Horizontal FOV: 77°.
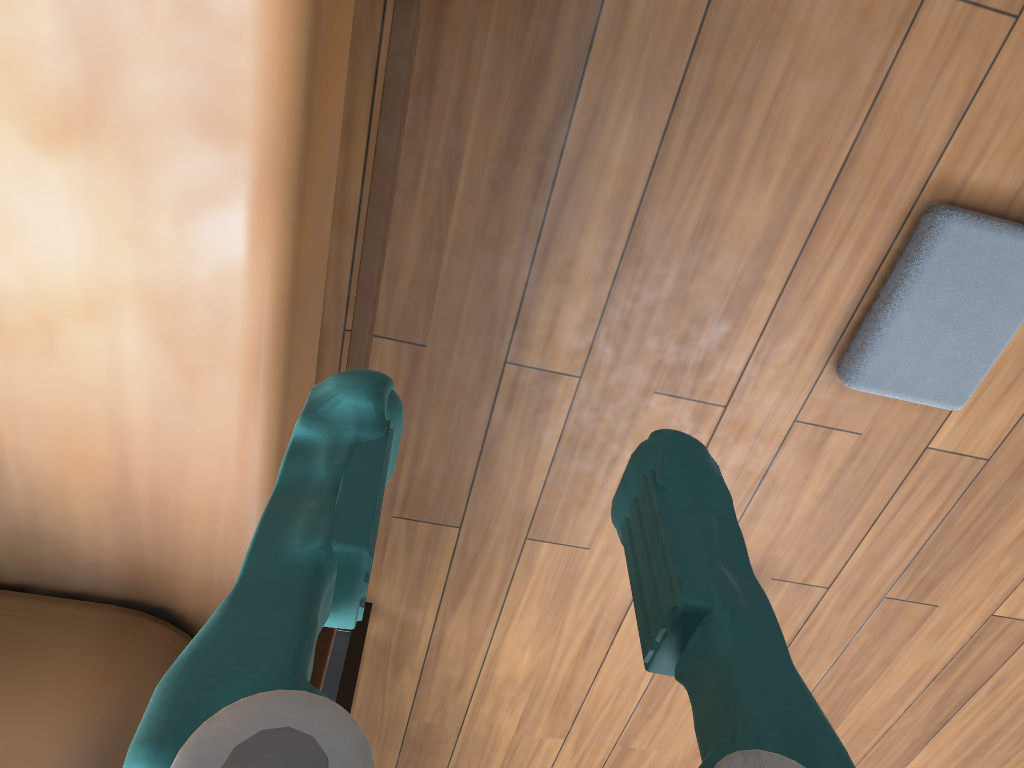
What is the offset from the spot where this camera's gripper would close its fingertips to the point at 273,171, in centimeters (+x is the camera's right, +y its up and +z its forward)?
(-4.5, 5.3, 0.1)

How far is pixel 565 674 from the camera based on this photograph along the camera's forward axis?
1.474 m

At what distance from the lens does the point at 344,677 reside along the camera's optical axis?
3.883 feet

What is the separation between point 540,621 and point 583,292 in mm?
752

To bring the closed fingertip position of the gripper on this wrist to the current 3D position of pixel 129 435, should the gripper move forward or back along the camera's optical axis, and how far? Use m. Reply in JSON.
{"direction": "forward", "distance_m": 0.028}

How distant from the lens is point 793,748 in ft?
0.244

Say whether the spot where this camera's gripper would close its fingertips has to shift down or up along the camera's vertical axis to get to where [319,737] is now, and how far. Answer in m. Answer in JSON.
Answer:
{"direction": "down", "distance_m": 0.020}

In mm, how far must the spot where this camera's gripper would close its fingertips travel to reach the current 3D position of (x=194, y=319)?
73

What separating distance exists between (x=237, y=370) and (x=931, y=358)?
3.670 ft

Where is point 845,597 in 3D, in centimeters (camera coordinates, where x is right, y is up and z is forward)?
(70.2, -44.9, 136.5)

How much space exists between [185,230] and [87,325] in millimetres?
32

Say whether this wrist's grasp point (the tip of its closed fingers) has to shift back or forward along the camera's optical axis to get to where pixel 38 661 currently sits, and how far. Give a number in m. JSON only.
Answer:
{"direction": "forward", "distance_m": 0.035}

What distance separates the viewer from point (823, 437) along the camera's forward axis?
1.152 m

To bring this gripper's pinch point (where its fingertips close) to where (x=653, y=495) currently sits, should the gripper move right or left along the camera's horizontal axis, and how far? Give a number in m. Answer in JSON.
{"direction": "right", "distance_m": 0.024}

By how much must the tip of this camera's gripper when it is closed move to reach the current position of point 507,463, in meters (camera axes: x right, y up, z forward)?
(-0.008, -0.130, 1.043)

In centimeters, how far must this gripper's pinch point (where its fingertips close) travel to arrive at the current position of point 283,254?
6.3

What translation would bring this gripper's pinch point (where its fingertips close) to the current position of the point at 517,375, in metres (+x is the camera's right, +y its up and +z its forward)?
(0.009, 0.027, 0.951)

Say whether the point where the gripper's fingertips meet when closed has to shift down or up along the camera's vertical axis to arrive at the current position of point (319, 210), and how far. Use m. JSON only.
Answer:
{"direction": "up", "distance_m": 0.053}

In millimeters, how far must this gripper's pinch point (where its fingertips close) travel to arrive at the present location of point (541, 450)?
1036

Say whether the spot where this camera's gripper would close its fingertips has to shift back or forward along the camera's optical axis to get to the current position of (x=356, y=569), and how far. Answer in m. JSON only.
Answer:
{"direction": "back", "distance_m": 0.038}
